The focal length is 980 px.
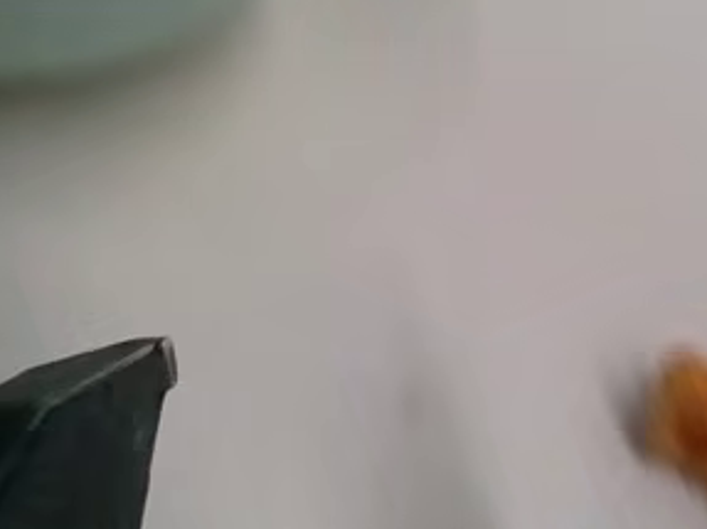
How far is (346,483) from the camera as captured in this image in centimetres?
16.4

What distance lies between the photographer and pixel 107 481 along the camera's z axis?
0.280ft

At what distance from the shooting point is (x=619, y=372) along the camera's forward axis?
18.4 cm

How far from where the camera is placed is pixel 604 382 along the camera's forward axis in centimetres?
18.3

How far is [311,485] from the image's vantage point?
16.3 centimetres

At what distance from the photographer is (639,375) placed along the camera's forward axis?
185 millimetres

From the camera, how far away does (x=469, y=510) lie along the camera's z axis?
0.164 meters

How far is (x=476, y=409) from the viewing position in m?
0.176

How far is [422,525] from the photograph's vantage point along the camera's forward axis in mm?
162
